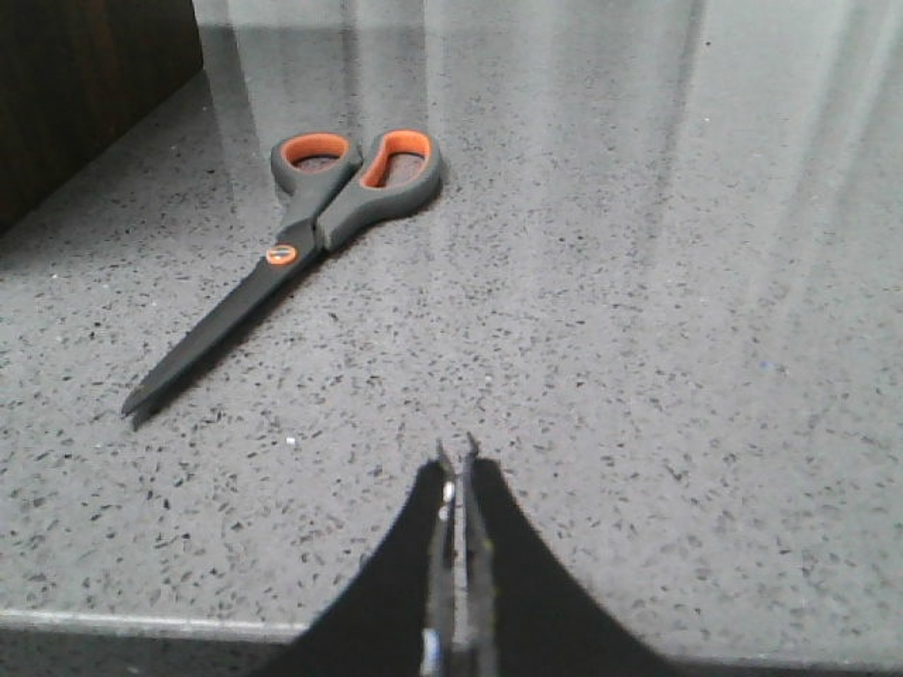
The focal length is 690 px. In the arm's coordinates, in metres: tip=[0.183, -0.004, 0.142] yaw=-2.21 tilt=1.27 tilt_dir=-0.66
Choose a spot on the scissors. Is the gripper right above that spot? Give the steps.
Scissors: pixel (304, 212)
Spot straight below the gripper: (450, 663)
Gap right in the picture ≈ -0.058 m
Gap up in the picture ≈ 0.175 m
Picture right, in the arm's axes = (cos(yaw), sin(yaw)) = (cos(-2.21), sin(-2.21)) = (-0.597, -0.803)
Picture up, in the arm's axes = (-sin(yaw), cos(yaw)) = (0.803, -0.597)
Move = gap right × picture right + gap up × picture up = -0.058 × (-0.597, -0.803) + 0.175 × (0.803, -0.597) = (0.175, -0.058) m
Target = tip + move = (0.183, -0.004) + (0.175, -0.058) = (0.358, -0.062) m
Distance to move = √(0.175² + (-0.058)²) = 0.184 m
Lined up (within 0.02 m)? 0.184 ≥ 0.02, so no
